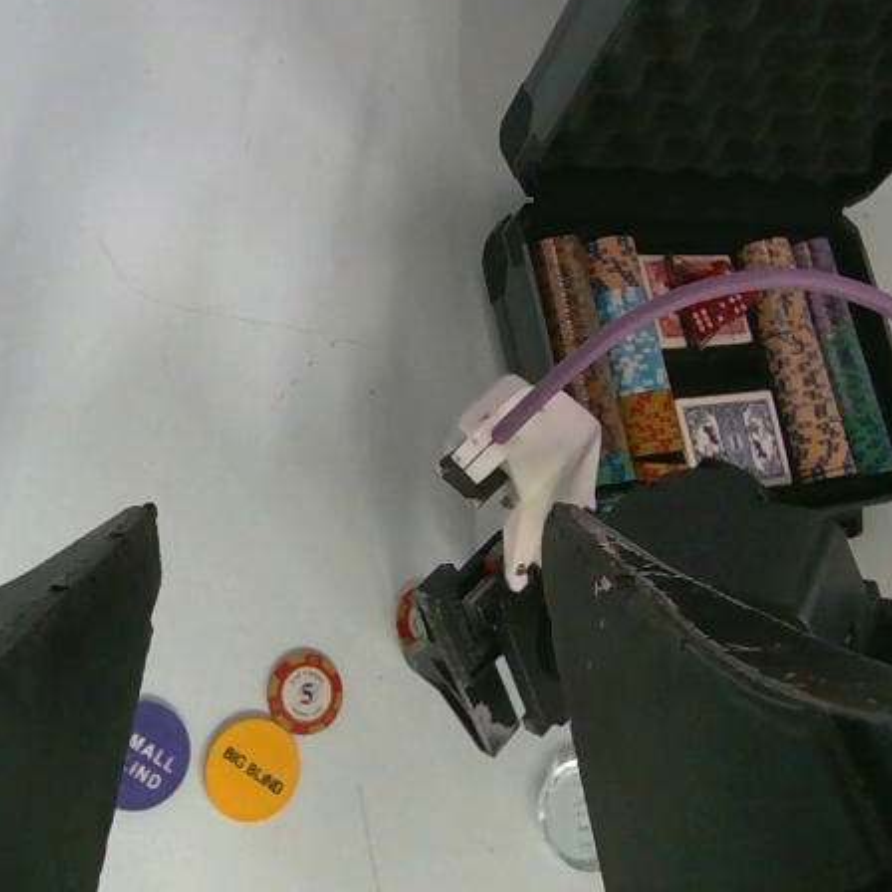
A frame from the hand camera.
grip width for the chip at (305, 687) = 39 millimetres
lens-to-case distance = 494 millimetres
the chip at (305, 687) distance to camera = 435 millimetres
